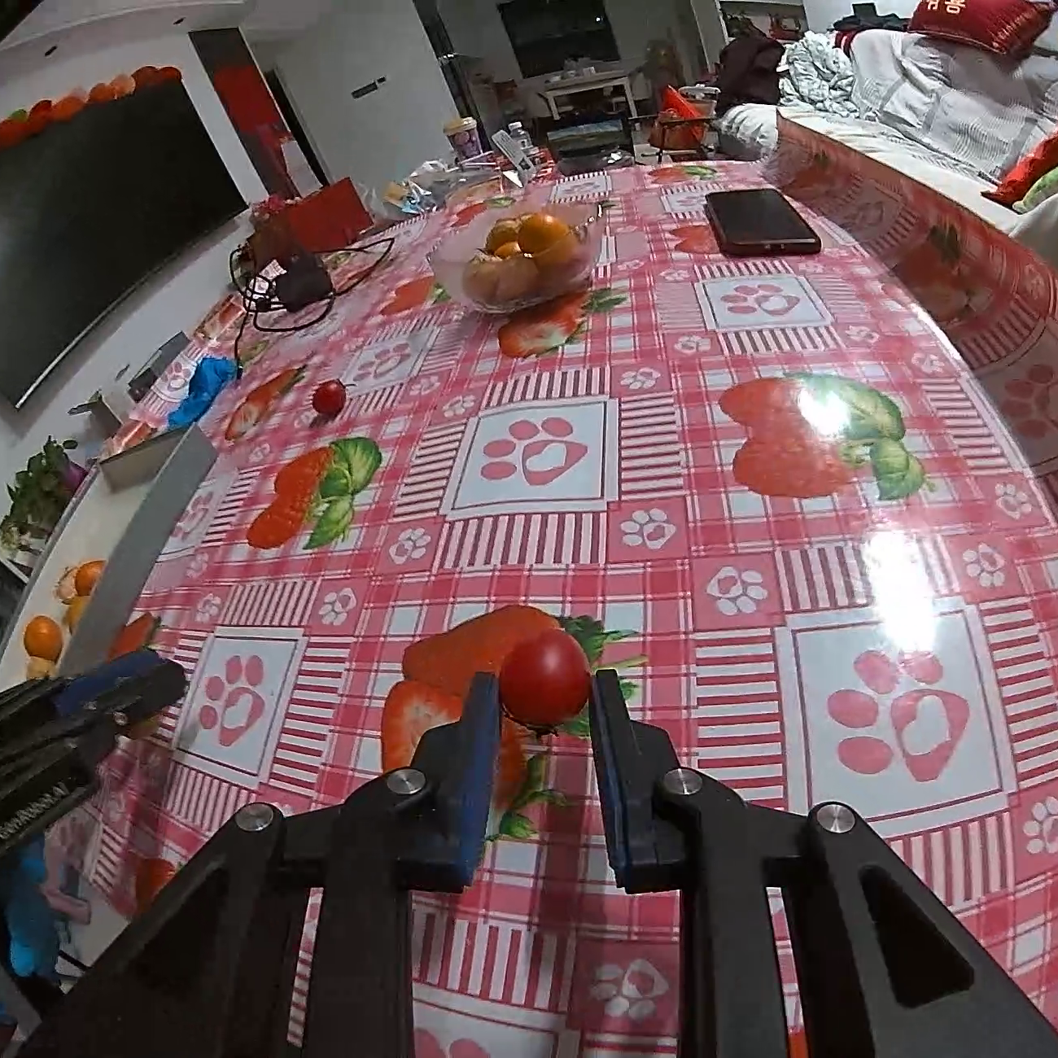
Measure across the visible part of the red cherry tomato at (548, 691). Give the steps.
Real size ≈ 2.1 cm
Edges: (526, 640), (563, 723)
Apparent size = √((563 - 526)² + (723 - 640)²) = 91 px
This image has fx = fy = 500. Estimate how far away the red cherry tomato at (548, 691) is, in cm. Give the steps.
Depth = focal length × real size / apparent size = 500 × 2.1 / 91 = 11.5 cm
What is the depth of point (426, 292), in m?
0.384
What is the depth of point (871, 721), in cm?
11.7
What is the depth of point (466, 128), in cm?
85.0
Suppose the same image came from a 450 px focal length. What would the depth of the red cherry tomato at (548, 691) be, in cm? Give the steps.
Depth = focal length × real size / apparent size = 450 × 2.1 / 91 = 10.4 cm
